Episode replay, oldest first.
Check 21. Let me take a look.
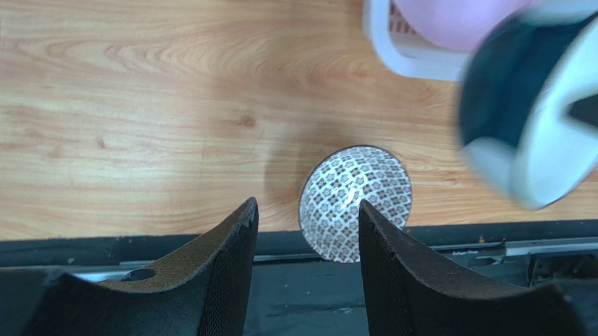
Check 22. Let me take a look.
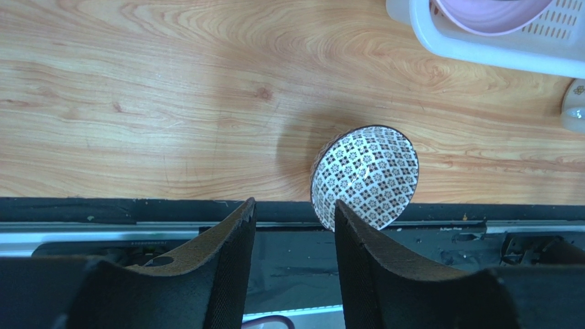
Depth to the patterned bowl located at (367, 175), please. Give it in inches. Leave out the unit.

11.6

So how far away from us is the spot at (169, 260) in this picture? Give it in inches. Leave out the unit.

2.9

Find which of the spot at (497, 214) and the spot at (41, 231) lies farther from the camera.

spot at (497, 214)

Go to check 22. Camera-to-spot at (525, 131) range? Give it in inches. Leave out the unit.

16.0

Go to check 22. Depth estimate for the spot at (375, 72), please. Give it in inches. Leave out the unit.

12.4

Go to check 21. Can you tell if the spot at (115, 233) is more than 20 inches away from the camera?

No.

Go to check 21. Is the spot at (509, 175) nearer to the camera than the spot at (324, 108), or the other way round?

spot at (509, 175)

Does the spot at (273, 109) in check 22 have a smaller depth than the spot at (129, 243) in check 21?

Yes.

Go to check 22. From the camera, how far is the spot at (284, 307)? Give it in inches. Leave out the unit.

15.1

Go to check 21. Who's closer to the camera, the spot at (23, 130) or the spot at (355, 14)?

spot at (23, 130)

